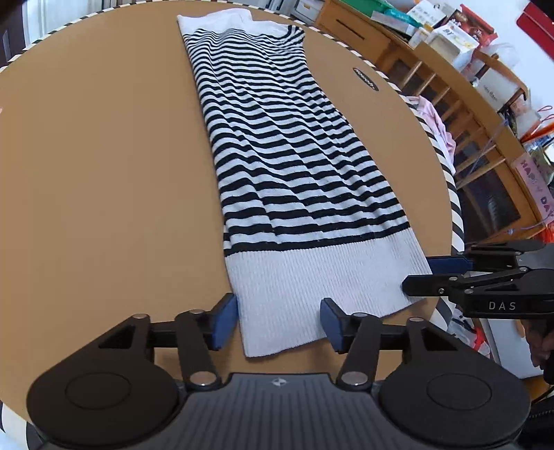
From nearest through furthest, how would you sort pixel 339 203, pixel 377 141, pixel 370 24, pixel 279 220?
pixel 279 220, pixel 339 203, pixel 377 141, pixel 370 24

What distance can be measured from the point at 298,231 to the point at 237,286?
6.4cm

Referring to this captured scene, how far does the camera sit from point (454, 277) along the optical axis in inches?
6.42

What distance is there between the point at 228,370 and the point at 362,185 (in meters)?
0.203

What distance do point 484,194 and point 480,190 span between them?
1.9 cm

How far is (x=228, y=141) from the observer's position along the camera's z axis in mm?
203

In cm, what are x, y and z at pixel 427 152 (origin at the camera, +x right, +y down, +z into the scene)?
(24.7, -13.7, 35.7)

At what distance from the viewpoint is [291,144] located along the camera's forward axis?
0.805ft

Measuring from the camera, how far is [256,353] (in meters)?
0.146

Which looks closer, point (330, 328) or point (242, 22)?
point (330, 328)

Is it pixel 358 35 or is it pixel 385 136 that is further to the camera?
pixel 358 35

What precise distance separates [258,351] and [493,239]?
0.805 meters

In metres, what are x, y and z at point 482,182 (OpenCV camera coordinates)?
(0.630, -0.164, 0.591)

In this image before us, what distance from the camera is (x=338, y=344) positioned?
9.6 cm

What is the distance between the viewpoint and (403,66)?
0.680 metres

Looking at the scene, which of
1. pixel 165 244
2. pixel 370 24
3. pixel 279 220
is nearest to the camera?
pixel 165 244

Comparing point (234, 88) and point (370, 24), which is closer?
point (234, 88)

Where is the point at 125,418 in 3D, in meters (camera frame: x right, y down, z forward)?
(-0.033, 0.039, 0.038)

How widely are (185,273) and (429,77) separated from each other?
2.677 ft

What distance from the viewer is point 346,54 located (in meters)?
0.459

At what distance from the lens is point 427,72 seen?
1.838 feet

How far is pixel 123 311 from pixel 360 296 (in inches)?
6.59

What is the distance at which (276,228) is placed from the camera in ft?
0.620
